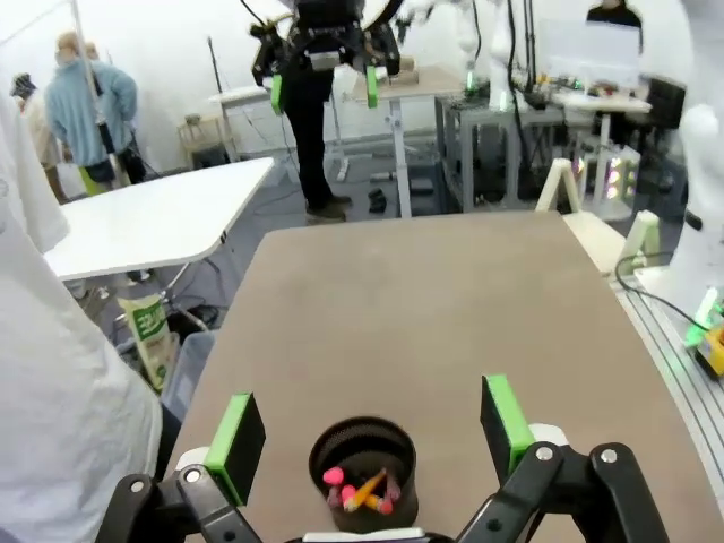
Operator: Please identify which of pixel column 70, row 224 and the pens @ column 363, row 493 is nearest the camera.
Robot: The pens @ column 363, row 493
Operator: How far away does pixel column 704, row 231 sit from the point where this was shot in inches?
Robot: 21.1 in
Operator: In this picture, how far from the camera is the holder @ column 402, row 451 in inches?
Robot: 12.5 in
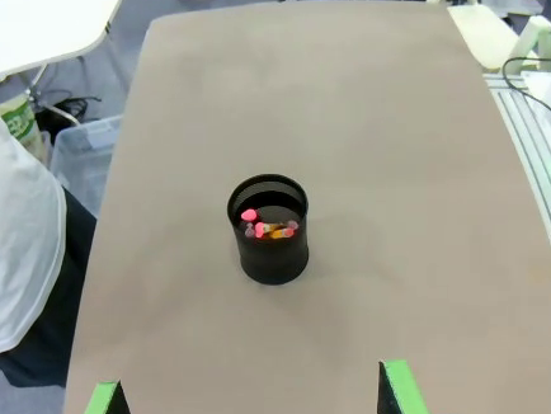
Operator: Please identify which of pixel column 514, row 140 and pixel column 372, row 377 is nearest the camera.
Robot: Pixel column 372, row 377
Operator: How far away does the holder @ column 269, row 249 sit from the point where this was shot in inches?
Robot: 18.2 in
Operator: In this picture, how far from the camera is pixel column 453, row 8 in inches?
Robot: 48.2 in
